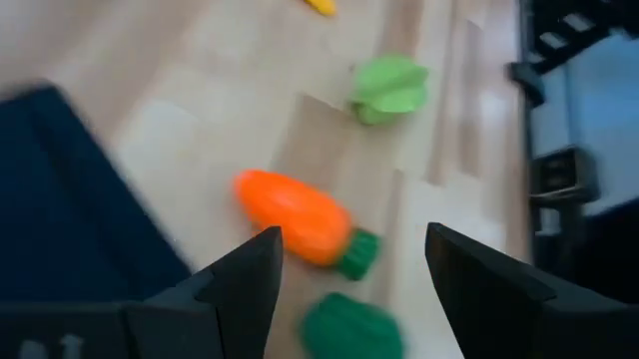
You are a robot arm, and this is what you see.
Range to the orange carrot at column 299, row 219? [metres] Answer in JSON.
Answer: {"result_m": 0.174}
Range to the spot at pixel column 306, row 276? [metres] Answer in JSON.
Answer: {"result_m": 0.199}
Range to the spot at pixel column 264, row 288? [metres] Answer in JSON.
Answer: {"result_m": 0.084}
